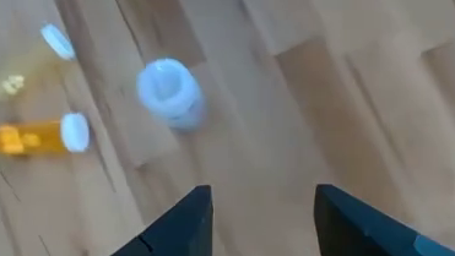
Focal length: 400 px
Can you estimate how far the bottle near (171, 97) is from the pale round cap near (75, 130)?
~8.4 cm
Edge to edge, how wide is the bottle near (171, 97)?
~3.2 cm
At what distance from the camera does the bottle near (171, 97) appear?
~22.6 cm
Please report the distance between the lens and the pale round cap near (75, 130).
~26.7 cm
